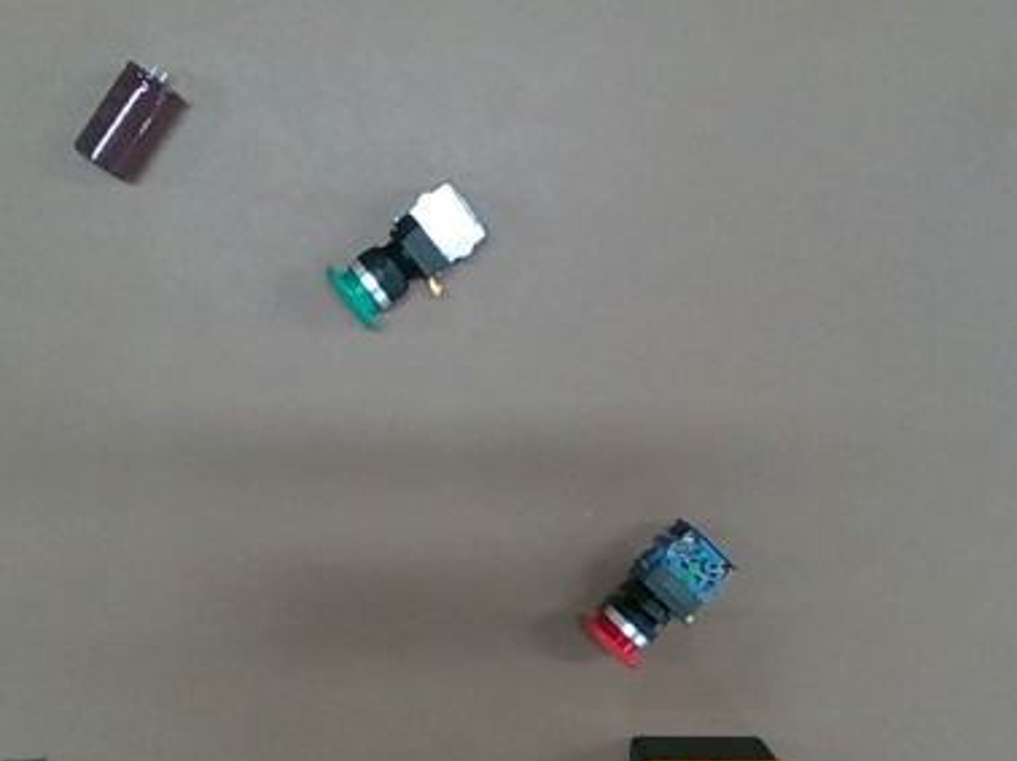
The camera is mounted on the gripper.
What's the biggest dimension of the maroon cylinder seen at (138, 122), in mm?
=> 53
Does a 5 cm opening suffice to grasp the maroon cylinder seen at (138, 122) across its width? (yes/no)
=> Yes.
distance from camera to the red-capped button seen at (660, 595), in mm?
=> 544
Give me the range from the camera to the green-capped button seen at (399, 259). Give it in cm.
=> 51.7
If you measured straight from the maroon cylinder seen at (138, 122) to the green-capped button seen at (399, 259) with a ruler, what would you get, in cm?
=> 14.3
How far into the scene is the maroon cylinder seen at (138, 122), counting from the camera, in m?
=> 0.504
